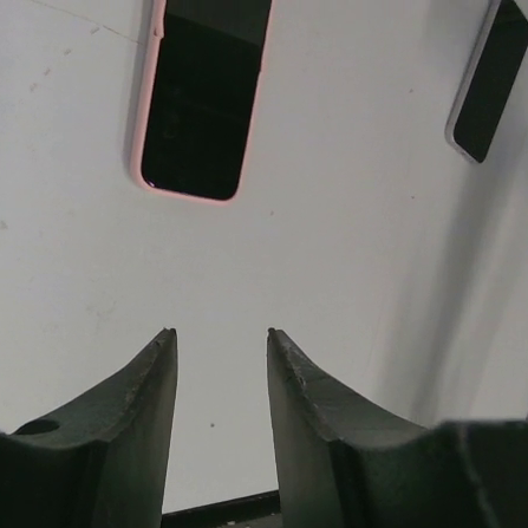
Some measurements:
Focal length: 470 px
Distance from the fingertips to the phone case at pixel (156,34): nineteen centimetres.
